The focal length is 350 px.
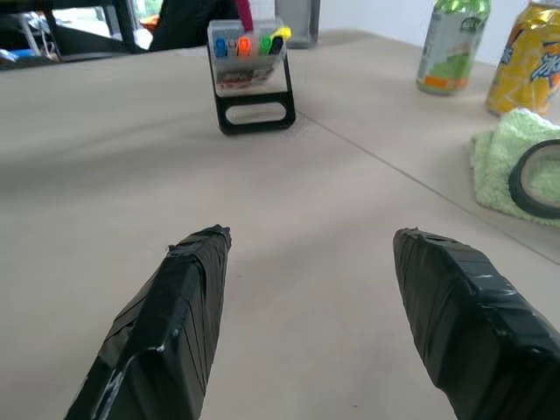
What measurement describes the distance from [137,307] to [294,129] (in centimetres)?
29.6

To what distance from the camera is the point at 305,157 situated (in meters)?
0.30

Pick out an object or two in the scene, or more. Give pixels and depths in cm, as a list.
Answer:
- table (288, 218): 23.0 cm
- pen holder (251, 78): 33.5 cm

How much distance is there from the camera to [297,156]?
0.30 metres

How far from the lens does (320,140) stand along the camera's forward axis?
0.32m

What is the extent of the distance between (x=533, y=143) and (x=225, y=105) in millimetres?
250

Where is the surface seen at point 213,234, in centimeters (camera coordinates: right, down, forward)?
(-1.8, 0.7, 9.7)

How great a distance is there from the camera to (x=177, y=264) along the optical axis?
7.1 cm

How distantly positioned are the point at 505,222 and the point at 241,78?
9.97 inches

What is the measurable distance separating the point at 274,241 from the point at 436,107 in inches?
11.30

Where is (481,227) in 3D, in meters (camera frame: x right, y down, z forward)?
(0.136, 0.011, 0.226)

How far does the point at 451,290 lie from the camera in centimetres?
6.7

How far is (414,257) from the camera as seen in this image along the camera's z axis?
3.50 inches

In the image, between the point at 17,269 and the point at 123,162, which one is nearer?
the point at 17,269

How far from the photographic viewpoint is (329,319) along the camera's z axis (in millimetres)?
169

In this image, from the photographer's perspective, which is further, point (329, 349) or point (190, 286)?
point (329, 349)

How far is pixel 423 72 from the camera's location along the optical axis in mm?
418

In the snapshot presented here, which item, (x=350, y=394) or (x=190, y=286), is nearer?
(x=190, y=286)
